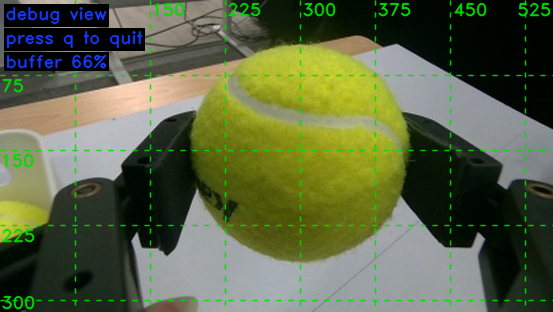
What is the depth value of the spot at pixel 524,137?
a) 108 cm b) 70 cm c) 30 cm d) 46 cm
d
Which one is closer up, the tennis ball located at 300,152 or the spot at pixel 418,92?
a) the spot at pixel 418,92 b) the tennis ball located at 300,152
b
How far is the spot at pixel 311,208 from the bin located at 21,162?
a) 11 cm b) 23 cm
b
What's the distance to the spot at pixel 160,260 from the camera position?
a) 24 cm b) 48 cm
a
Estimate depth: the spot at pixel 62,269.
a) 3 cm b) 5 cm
b
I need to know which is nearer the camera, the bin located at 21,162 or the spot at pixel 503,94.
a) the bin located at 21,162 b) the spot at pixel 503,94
a
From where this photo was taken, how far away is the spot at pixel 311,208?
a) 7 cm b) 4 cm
a
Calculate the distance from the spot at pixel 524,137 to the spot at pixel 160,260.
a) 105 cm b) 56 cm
b
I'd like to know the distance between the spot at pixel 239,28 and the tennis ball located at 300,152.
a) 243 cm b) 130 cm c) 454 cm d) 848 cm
a
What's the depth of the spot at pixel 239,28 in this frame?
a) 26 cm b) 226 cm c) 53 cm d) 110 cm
b
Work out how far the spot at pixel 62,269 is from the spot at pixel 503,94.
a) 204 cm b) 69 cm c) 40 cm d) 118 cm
d
